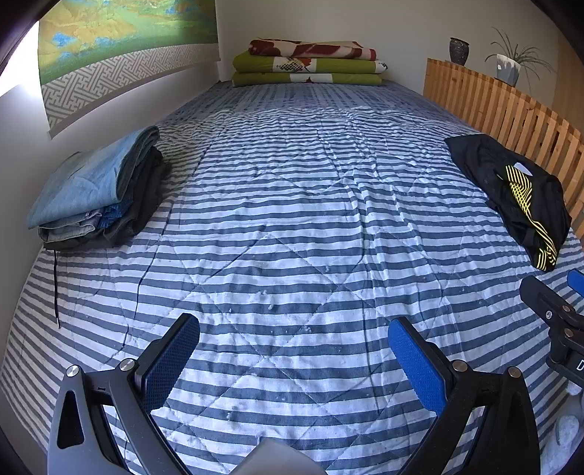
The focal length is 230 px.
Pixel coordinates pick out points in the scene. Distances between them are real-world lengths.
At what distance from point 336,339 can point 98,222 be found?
35.7cm

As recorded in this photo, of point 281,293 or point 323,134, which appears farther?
point 323,134

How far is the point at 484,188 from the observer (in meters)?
0.31

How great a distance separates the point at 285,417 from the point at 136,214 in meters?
0.31

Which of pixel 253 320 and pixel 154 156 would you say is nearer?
pixel 253 320

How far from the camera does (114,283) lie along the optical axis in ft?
0.76

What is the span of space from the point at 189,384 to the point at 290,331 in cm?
10.8

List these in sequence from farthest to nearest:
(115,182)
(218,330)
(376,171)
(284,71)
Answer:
(284,71) → (376,171) → (115,182) → (218,330)

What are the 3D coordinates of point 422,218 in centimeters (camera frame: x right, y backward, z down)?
(18.2, -28.2, -2.9)

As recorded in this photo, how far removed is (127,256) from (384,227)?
13.91 inches

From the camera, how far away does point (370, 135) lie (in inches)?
18.34

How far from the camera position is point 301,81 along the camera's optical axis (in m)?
1.08

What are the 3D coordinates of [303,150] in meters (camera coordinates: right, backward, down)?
(0.023, -0.424, -0.171)

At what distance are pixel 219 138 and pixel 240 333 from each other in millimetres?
471

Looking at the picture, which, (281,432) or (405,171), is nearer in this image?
(281,432)

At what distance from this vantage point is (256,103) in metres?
0.78

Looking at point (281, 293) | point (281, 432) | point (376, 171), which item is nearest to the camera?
point (281, 432)

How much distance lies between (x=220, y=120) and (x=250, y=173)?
0.37m

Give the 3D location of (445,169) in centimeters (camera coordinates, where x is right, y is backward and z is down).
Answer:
(30.2, -36.4, -13.9)

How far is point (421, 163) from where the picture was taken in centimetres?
37.9

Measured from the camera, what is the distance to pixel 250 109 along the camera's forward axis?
2.351 ft

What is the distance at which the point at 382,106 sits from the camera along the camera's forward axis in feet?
2.38

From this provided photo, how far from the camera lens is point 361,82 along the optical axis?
3.448ft
